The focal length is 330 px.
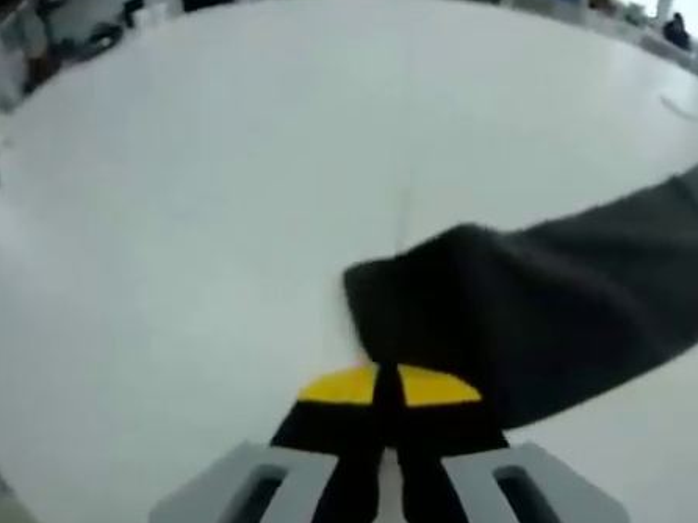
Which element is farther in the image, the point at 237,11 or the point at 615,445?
the point at 237,11

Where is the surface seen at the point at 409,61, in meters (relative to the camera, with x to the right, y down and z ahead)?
(0.066, -0.231, 0.332)

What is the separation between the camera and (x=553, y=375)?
0.12m

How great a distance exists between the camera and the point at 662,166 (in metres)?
0.21

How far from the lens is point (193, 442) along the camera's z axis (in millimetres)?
113

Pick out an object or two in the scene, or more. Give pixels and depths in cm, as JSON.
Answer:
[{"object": "white worktop", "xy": [185, 174], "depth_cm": 21.9}]

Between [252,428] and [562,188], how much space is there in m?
0.23

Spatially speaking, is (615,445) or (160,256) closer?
(615,445)

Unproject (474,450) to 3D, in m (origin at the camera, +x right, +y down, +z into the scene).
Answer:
(0.027, 0.044, 0.064)

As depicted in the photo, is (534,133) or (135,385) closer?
(135,385)

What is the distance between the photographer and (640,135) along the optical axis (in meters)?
0.24

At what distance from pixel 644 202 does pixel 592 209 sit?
0.06 m

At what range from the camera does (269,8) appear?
0.63 metres

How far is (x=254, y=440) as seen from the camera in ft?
0.37

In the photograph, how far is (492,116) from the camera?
250 mm

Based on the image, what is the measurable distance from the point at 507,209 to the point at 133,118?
384 millimetres

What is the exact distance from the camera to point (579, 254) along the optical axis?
0.503ft

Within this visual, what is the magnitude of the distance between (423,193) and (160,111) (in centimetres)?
29.7
